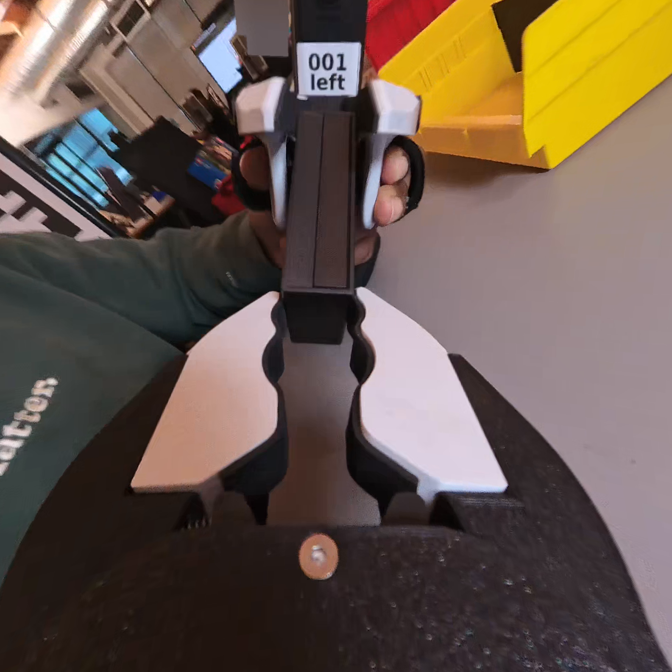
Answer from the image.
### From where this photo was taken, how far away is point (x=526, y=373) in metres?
About 0.186 m

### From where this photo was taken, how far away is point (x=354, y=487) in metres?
About 0.203 m

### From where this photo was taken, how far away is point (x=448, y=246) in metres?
About 0.282 m

